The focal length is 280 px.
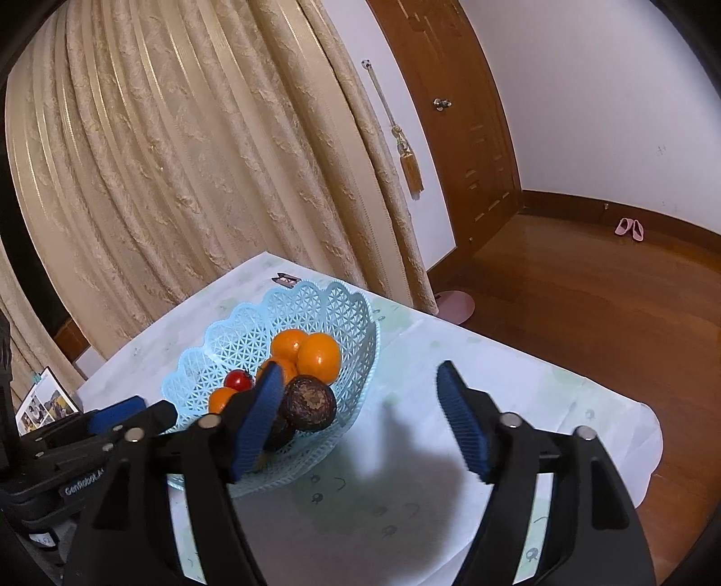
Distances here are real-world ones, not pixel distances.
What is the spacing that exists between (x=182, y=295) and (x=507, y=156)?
221.4cm

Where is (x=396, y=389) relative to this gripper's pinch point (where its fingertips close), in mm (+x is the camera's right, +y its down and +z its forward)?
(27, 33, 66)

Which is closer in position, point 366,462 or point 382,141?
point 366,462

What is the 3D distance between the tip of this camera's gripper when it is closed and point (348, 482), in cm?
8.2

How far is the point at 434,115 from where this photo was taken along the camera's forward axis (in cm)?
119.7

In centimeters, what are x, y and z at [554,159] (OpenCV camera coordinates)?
(148.3, -102.9, 151.1)

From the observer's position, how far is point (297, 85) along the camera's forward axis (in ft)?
2.290

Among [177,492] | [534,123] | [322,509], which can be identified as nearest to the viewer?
[322,509]

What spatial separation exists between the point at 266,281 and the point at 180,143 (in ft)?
1.915

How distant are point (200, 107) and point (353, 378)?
89.5cm

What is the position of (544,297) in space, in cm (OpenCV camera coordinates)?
(94.7, 0.9, 117.3)

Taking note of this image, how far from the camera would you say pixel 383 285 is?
41.45 inches

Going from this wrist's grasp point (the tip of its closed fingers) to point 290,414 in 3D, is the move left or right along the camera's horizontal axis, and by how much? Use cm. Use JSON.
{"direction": "left", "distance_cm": 4.7}

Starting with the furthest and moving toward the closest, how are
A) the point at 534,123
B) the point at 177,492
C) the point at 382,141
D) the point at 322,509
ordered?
the point at 534,123 → the point at 382,141 → the point at 177,492 → the point at 322,509

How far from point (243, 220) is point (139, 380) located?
60.3 cm

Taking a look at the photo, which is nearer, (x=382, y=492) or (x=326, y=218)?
(x=382, y=492)

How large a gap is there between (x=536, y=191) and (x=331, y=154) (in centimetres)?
186.7

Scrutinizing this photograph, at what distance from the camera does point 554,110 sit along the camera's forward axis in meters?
1.249

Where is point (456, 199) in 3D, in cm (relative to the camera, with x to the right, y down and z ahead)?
(56.1, -55.0, 144.1)

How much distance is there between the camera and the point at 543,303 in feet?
3.767

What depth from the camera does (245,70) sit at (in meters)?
0.595

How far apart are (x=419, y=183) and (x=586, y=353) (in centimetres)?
106.6

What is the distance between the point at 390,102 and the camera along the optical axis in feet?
3.383

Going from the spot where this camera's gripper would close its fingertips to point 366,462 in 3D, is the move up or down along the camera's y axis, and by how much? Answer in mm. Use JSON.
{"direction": "down", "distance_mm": 70}

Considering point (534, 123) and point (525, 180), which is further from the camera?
point (525, 180)

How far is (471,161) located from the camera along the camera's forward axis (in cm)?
145.2

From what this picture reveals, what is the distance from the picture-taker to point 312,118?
30.03 inches
